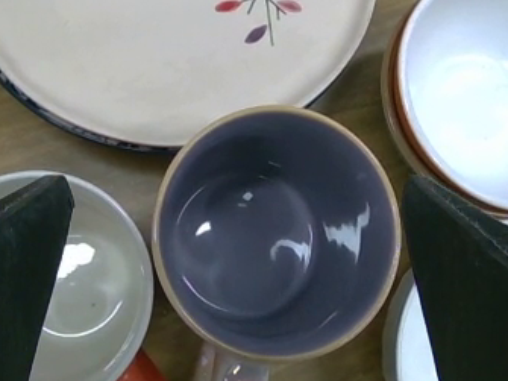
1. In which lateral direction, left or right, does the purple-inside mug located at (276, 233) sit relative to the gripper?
Right
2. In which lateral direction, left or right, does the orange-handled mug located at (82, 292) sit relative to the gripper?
Left
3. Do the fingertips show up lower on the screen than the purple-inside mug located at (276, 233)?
No
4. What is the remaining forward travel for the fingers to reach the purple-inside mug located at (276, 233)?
7.1 cm
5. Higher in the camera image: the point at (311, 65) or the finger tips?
The point at (311, 65)
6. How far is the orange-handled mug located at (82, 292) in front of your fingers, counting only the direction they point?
3.7 cm
